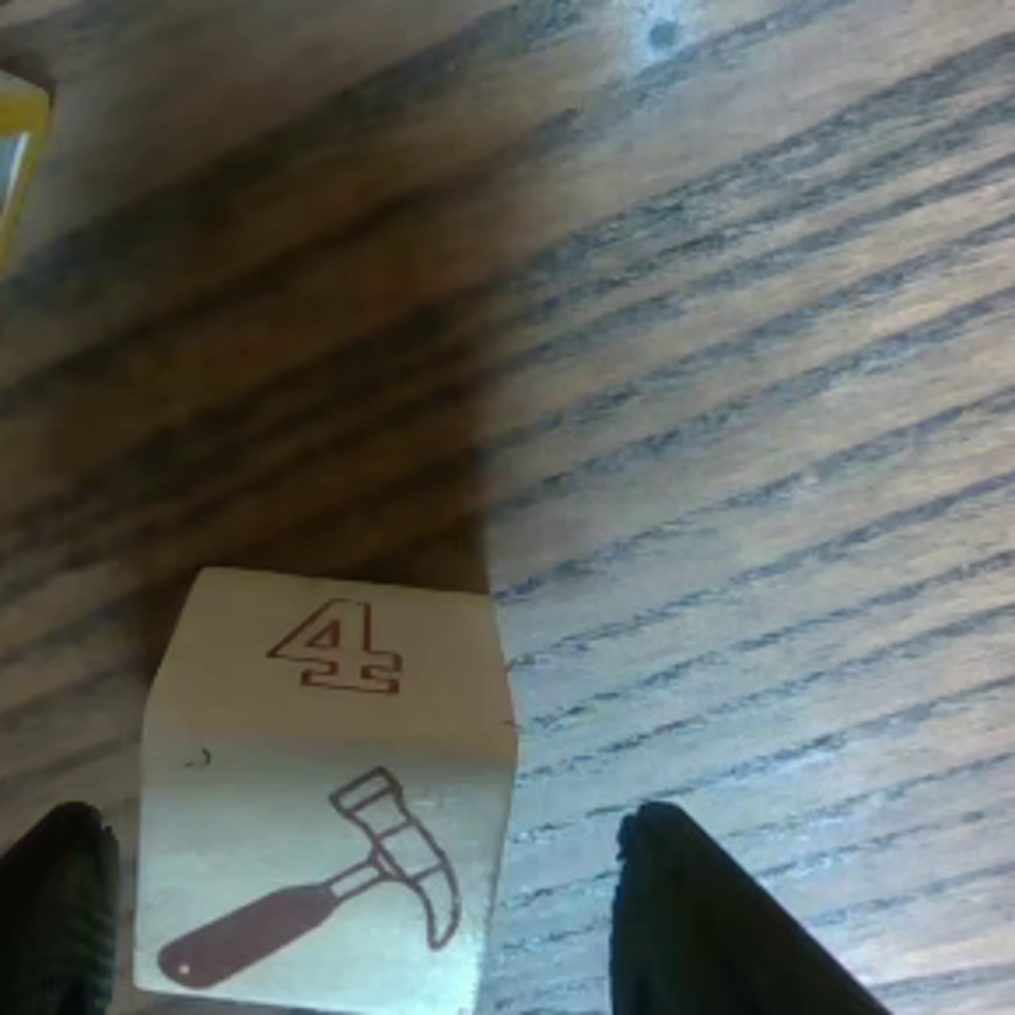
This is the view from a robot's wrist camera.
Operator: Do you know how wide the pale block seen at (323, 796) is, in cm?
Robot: My estimate is 2.9 centimeters.
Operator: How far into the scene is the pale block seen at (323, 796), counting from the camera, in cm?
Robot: About 9.0 centimeters.
